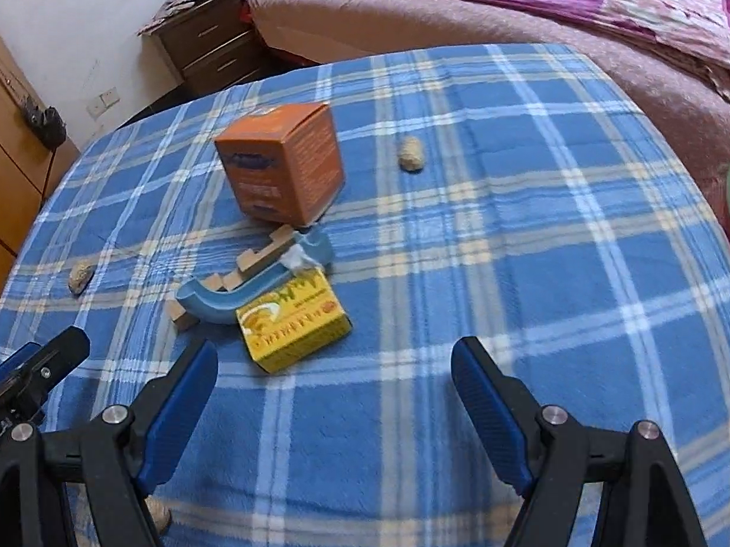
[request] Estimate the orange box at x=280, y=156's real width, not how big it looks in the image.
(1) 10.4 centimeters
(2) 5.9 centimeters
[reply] 2
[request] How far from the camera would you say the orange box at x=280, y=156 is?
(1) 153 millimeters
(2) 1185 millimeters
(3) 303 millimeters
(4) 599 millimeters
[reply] 1
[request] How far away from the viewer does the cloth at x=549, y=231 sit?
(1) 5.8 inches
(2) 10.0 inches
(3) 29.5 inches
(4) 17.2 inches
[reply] 1
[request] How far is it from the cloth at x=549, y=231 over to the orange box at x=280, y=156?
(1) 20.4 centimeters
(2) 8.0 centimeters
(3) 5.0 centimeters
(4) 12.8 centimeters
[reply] 4
